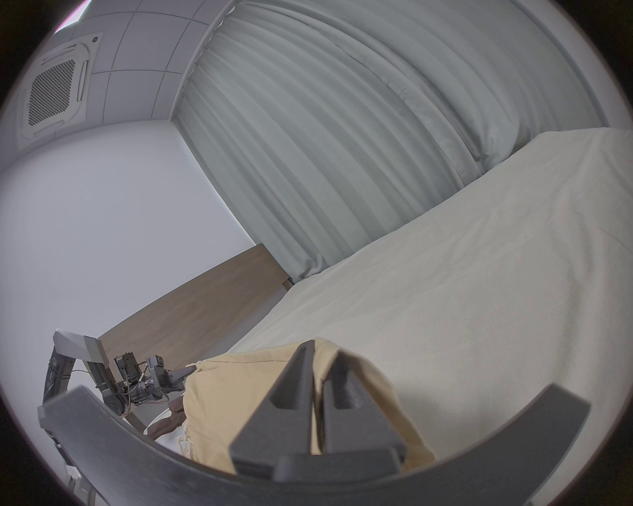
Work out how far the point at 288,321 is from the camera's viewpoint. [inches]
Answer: 27.6
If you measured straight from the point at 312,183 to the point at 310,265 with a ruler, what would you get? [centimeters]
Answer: 59.9
